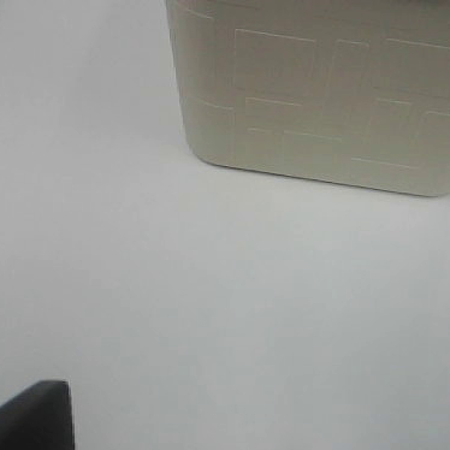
Could you tell me how far to the left or right the beige basket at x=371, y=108 is from the fingers?
Options: left by 68 millimetres | right by 68 millimetres
Answer: right by 68 millimetres
wrist view, how much up or down to line the jaws with the beige basket?
Options: up by 30 millimetres | down by 30 millimetres
Answer: up by 30 millimetres
how far ahead of the gripper tips is the beige basket along its axis
Options: 293 millimetres | 580 millimetres
Answer: 293 millimetres
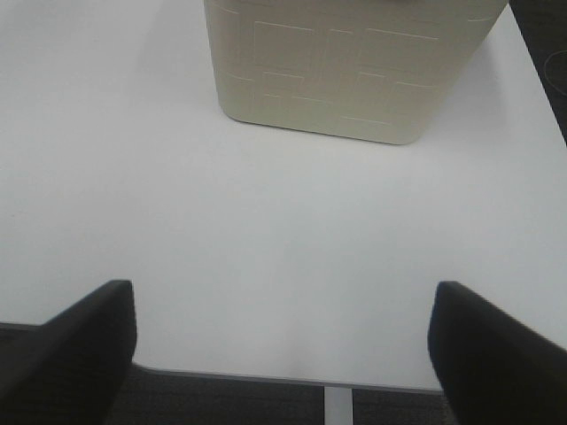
Could you tell me how far to the left or right the beige basket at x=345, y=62 is from the fingers?
Options: left by 57 millimetres | right by 57 millimetres
Answer: right by 57 millimetres
wrist view, how much up or down to line the jaws with the beige basket?
Options: down by 45 millimetres | up by 45 millimetres
Answer: up by 45 millimetres
how far ahead of the gripper tips is the beige basket along its axis
Options: 594 millimetres | 280 millimetres
Answer: 280 millimetres
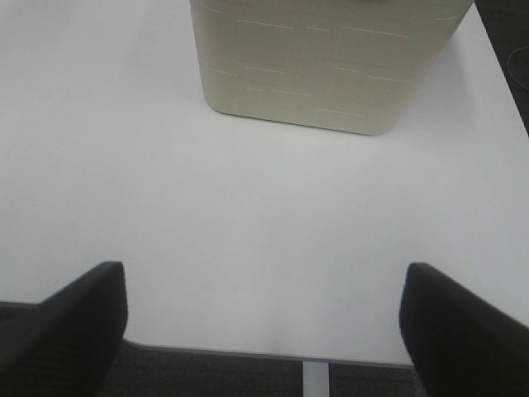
Could you tell me how far to the left or right the beige basket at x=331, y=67 is from the fingers?
Options: left by 66 millimetres | right by 66 millimetres
Answer: right by 66 millimetres
wrist view, how much up or down to line the jaws with the beige basket?
Options: up by 37 millimetres | down by 37 millimetres
Answer: up by 37 millimetres
how far ahead of the gripper tips is the beige basket along its axis
Options: 286 millimetres | 190 millimetres | 126 millimetres
Answer: 286 millimetres
